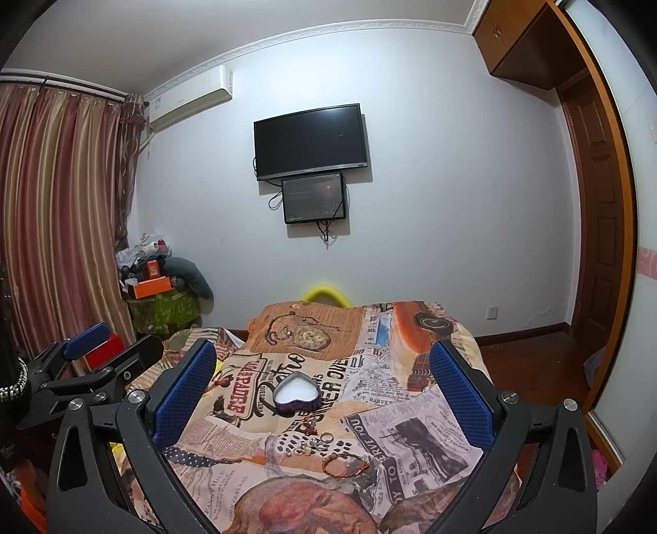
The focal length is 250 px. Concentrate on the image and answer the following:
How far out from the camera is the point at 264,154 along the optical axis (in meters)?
1.55

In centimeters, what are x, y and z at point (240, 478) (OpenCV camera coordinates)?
(-11.1, 29.1, 25.5)

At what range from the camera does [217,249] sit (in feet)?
6.02

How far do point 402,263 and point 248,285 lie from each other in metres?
1.11

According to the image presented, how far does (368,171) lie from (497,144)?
0.99 metres

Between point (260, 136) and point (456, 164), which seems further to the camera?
point (260, 136)

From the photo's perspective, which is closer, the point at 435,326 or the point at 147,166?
the point at 435,326

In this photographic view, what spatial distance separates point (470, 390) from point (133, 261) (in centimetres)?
219.9

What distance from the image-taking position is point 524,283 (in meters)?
1.43

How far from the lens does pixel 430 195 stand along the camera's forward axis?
1472 mm

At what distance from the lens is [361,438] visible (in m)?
0.35

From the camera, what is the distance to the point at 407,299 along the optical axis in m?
1.64

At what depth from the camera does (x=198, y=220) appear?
182.5 cm

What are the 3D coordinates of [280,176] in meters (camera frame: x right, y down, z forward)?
(-0.260, -0.622, 1.567)

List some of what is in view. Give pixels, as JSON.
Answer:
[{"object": "rings", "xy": [311, 443]}]

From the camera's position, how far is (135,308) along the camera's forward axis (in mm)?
1543

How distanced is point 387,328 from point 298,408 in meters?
0.53

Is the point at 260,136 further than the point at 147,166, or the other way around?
the point at 147,166
